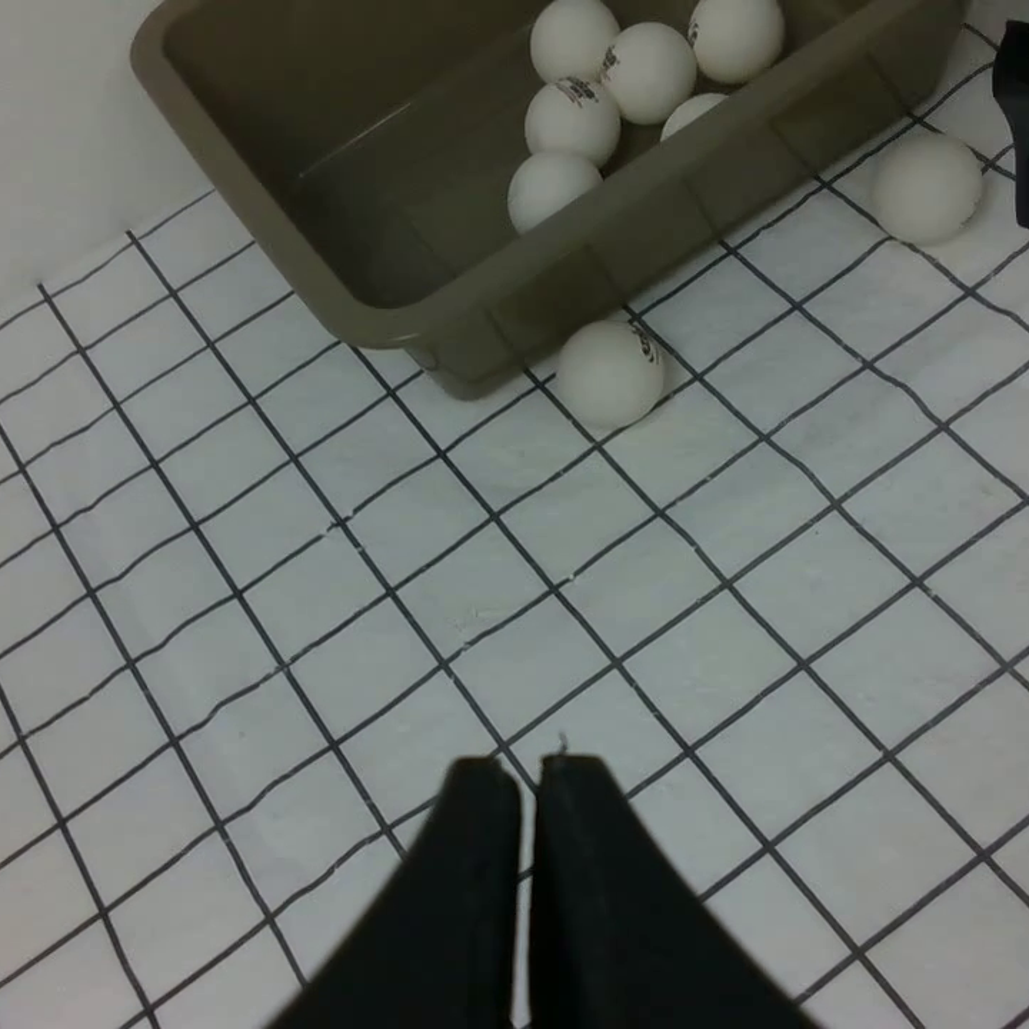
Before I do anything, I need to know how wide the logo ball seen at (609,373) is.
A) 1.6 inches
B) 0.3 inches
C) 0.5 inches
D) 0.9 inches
A) 1.6 inches
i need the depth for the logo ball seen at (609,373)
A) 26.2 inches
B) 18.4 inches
B) 18.4 inches
